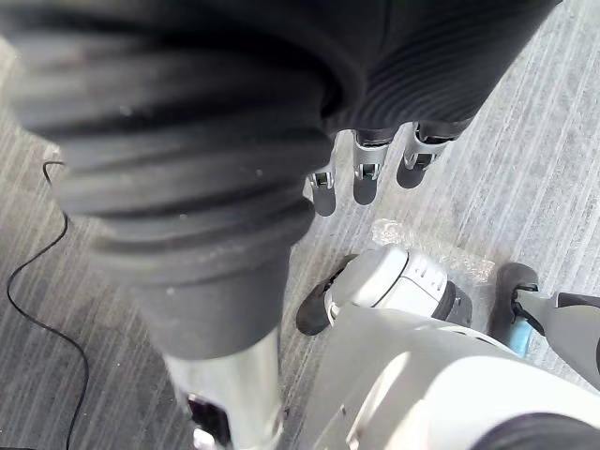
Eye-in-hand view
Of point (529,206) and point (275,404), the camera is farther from point (529,206).
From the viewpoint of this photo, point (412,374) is 87 mm away.
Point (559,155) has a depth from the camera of 582 mm.
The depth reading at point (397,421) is 84 mm.
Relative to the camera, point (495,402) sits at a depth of 75 mm.
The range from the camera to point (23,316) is 620 mm.
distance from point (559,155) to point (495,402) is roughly 745 mm
